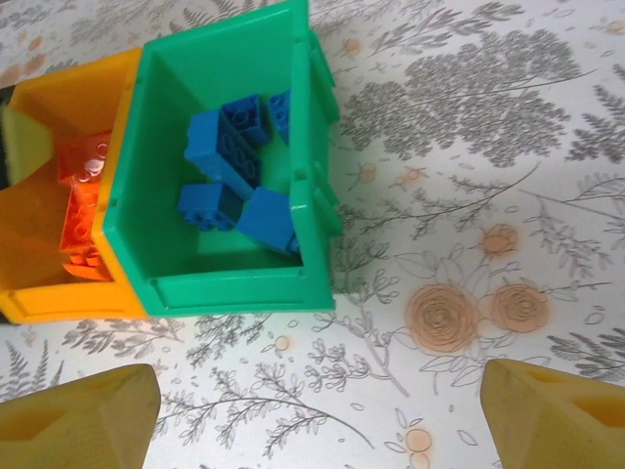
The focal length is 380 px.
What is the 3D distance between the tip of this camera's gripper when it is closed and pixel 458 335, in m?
0.141

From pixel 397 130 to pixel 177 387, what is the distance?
0.230 metres

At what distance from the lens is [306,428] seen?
0.714 ft

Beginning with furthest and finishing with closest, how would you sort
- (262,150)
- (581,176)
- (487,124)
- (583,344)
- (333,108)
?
1. (262,150)
2. (333,108)
3. (487,124)
4. (581,176)
5. (583,344)

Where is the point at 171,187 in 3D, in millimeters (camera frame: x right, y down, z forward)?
(-97, -32, 256)

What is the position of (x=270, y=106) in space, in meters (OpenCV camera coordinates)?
(-0.032, -0.094, 0.278)

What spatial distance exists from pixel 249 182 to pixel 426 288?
0.138m

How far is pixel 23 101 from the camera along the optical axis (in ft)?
0.945

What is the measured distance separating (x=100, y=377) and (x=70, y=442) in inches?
0.85

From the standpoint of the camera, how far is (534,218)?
218mm

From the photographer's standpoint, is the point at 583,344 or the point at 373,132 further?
the point at 373,132

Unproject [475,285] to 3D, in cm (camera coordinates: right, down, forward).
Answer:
(9.1, 2.9, 21.5)

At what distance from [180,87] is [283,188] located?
4.17 inches

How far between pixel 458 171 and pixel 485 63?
0.282 ft

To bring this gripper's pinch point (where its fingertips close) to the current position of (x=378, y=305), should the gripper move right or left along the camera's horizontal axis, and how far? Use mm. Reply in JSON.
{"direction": "right", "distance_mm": 37}

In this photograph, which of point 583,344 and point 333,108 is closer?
point 583,344

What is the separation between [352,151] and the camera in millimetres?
271

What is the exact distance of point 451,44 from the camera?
0.906ft

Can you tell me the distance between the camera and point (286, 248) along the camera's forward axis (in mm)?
224

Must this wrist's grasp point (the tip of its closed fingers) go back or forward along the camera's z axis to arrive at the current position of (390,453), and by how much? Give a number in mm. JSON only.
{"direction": "forward", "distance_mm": 107}

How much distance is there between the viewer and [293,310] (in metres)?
0.213

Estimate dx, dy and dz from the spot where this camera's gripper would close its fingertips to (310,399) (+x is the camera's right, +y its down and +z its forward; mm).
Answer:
(-4, 61, 129)

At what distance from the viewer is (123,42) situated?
1.346ft

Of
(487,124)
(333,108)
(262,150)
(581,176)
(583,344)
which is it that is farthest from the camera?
(262,150)

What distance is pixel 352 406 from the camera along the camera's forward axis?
0.214 metres

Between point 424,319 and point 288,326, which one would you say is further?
point 288,326

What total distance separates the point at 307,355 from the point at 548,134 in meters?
0.200
